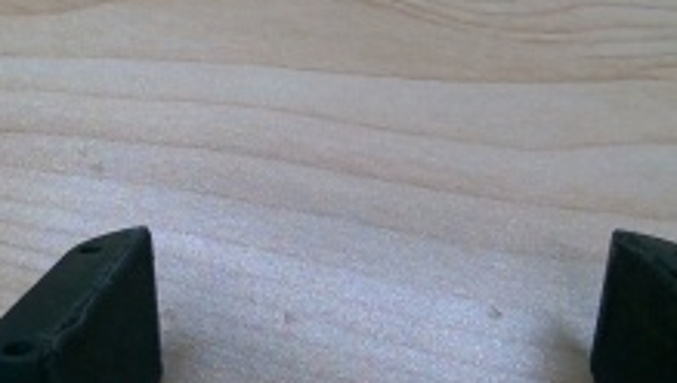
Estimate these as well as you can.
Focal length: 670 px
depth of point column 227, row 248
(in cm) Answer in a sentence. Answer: The camera sees point column 227, row 248 at a depth of 11.3 centimeters.
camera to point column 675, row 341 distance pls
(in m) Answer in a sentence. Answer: Measured from the camera, point column 675, row 341 is 0.074 meters away.
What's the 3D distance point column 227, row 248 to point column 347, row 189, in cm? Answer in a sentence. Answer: Point column 227, row 248 and point column 347, row 189 are 2.4 centimeters apart.
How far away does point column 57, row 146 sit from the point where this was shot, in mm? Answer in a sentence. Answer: The camera sees point column 57, row 146 at a depth of 124 millimeters.
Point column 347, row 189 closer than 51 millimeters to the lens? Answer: Nope
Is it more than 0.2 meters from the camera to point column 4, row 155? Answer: Nope
